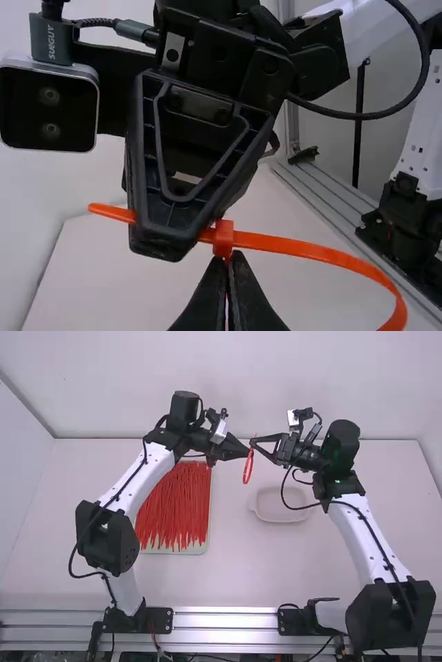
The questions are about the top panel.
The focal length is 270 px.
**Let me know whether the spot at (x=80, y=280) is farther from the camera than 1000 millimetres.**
No.

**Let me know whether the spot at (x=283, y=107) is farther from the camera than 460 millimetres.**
Yes.

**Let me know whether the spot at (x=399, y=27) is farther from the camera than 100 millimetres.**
Yes.

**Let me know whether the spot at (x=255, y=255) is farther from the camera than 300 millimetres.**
Yes.

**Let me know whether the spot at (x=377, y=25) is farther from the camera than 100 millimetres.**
Yes.

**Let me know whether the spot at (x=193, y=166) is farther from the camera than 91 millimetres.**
Yes.

